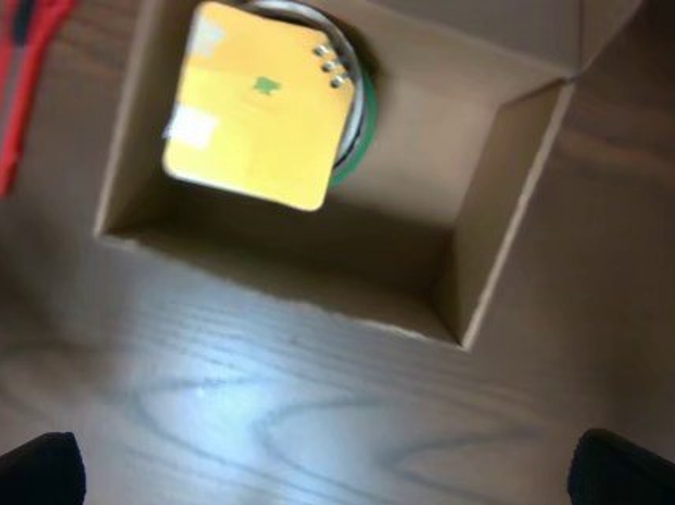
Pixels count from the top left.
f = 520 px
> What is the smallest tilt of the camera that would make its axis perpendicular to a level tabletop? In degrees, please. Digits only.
8
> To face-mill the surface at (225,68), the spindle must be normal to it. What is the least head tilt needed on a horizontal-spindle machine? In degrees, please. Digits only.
83
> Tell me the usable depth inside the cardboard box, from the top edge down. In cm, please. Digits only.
10.0
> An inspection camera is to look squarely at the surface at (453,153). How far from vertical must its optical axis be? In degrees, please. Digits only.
0
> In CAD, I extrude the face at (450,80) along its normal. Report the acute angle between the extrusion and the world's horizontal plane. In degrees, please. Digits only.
3
